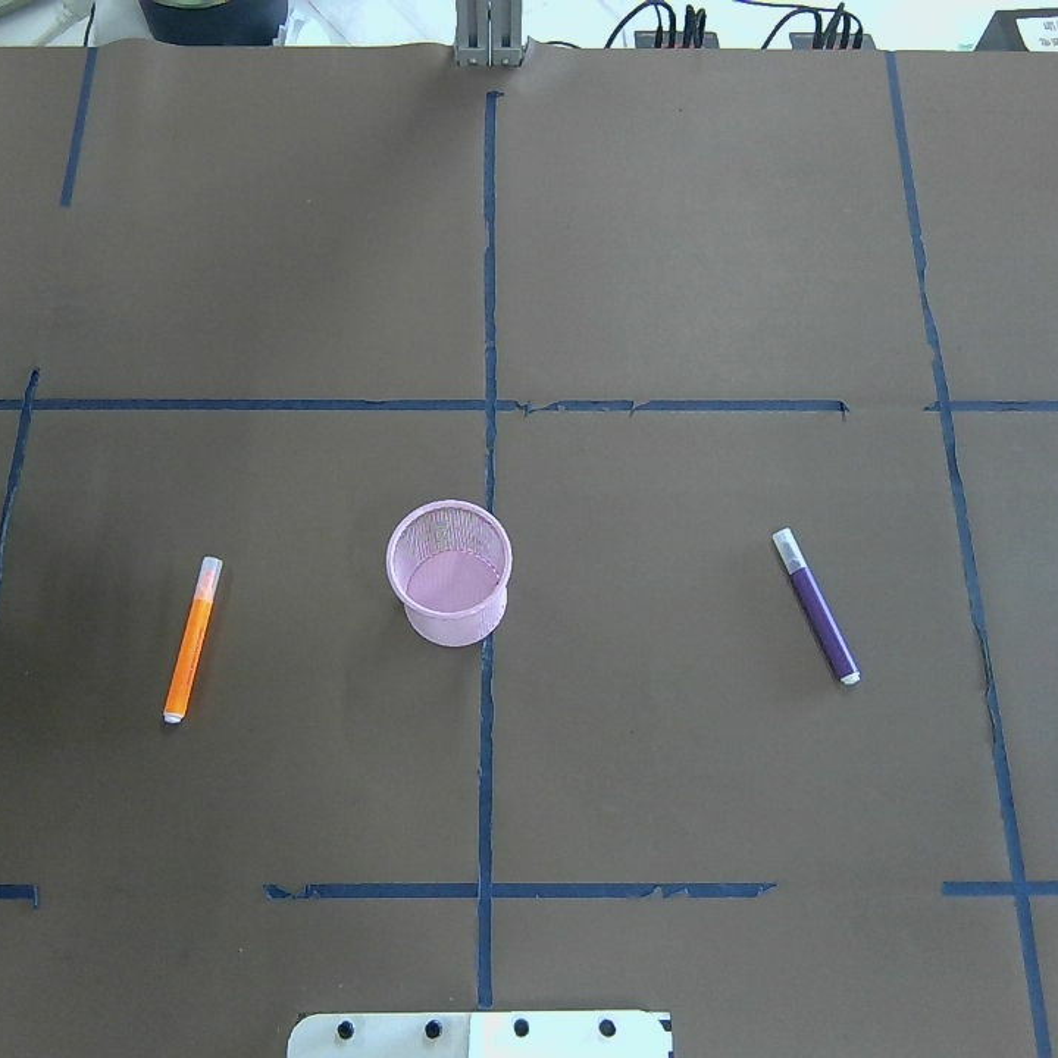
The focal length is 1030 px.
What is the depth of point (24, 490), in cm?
86.2
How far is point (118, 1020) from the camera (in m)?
0.719
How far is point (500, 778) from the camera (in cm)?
78.6
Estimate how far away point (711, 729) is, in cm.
79.7
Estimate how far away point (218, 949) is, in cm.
73.7
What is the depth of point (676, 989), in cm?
73.6
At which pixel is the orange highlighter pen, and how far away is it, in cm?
(185, 667), 80.3 cm
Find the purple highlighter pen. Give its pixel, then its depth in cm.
(814, 606), 82.8 cm
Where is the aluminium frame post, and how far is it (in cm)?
(488, 33), 99.6 cm
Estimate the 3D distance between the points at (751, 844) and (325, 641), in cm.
36.4
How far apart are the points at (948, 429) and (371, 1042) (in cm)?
67.6
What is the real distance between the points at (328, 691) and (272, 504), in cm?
16.8
